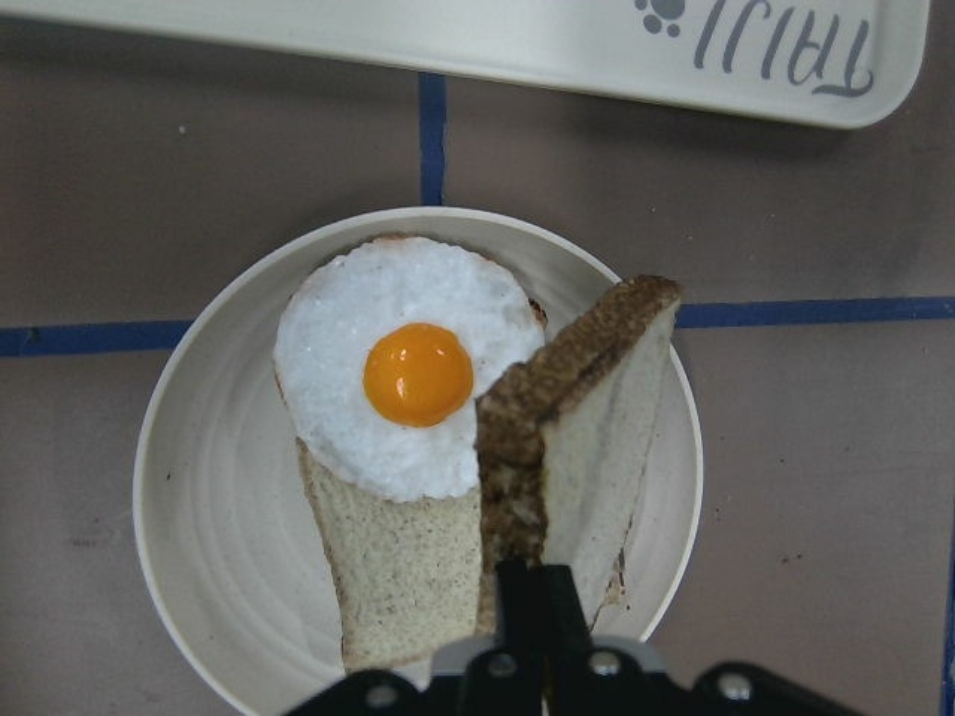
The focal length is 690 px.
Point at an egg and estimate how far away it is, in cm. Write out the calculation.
Location: (412, 367)
Edges: (342, 479), (451, 245)
Span in pixels = √((451 − 342)² + (479 − 245)²) = 258 px
Physical span ≈ 8.7 cm
Depth = focal length × physical span ÷ span in pixels = 690 × 8.7 ÷ 258 = 23.3 cm
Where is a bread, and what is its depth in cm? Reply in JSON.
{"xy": [597, 418], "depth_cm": 16.7}
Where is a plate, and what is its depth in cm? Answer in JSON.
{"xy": [196, 507], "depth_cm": 23.6}
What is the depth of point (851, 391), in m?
0.30
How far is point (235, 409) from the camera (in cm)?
23.8
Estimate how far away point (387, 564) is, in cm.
24.5
